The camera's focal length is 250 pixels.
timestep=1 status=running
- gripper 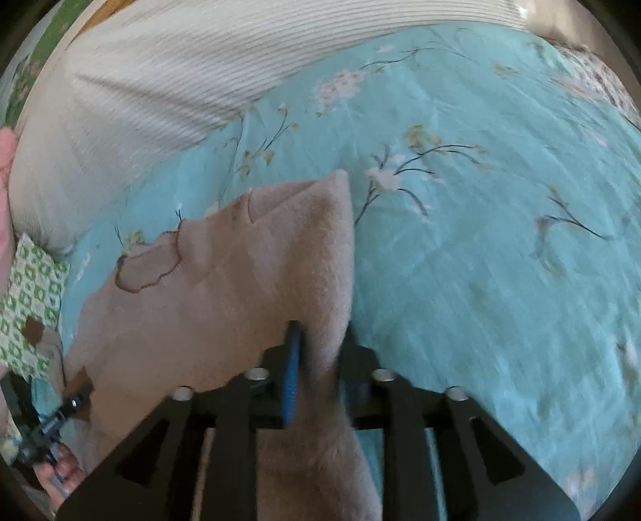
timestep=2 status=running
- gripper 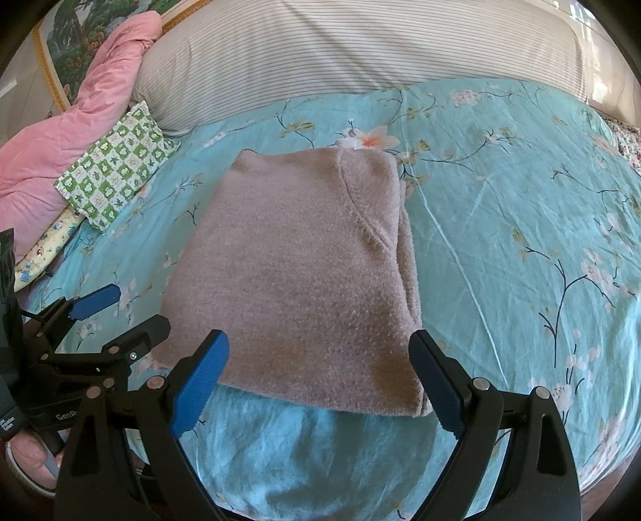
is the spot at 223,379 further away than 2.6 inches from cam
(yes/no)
yes

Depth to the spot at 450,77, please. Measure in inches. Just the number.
15.1

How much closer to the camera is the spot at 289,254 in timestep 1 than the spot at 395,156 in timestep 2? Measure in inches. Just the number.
6.6

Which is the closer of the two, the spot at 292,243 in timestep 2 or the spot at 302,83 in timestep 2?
spot at 292,243 in timestep 2

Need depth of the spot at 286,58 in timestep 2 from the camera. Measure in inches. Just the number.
16.3

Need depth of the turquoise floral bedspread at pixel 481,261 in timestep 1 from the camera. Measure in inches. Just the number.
4.6

